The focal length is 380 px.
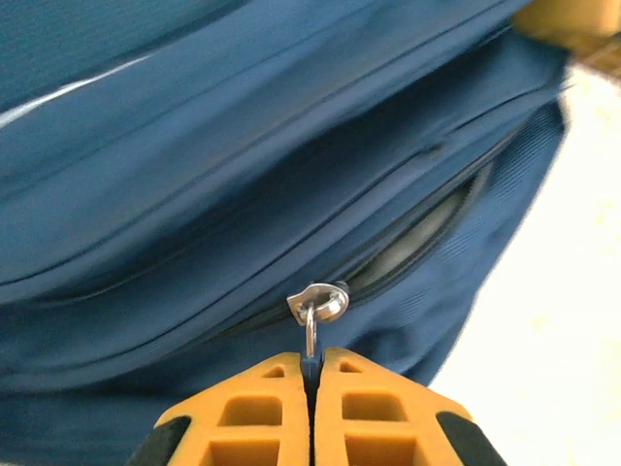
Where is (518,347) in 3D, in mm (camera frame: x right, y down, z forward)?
(148, 81, 261)

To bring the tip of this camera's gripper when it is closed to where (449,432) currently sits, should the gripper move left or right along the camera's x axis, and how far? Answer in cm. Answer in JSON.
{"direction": "right", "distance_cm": 2.1}

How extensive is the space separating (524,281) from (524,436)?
0.10 meters

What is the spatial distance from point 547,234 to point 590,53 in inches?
7.66

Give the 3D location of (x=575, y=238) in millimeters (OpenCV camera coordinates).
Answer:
(218, 6, 303)

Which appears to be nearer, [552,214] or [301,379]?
[301,379]

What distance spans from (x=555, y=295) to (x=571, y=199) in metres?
0.09

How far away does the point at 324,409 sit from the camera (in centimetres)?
6.4

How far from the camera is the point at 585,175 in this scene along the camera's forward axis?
12.72 inches

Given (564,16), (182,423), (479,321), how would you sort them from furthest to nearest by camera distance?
(479,321) > (564,16) > (182,423)

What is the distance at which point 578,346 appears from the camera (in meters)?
0.28

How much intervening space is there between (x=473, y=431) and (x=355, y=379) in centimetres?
2.4

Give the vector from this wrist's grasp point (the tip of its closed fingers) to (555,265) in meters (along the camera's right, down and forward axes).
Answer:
(0.191, -0.007, 0.195)

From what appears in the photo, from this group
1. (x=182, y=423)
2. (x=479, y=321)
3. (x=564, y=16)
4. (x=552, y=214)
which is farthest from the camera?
(x=552, y=214)

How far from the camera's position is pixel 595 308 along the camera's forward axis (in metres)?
0.29

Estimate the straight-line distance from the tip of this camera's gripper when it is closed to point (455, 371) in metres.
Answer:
0.18

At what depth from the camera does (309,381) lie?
76 millimetres

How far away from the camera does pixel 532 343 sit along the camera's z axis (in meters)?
0.27

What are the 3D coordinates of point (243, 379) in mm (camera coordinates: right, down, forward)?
(-13, 30, 76)

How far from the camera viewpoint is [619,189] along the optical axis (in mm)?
335

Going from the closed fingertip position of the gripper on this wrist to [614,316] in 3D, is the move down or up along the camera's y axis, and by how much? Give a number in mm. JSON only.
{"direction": "down", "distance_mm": 34}

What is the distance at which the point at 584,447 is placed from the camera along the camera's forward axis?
0.863 feet

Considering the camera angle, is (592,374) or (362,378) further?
(592,374)

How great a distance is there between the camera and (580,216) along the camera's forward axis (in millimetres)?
310

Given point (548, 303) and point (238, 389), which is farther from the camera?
point (548, 303)

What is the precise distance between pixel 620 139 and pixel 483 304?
238 mm

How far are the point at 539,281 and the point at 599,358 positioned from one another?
0.08 m
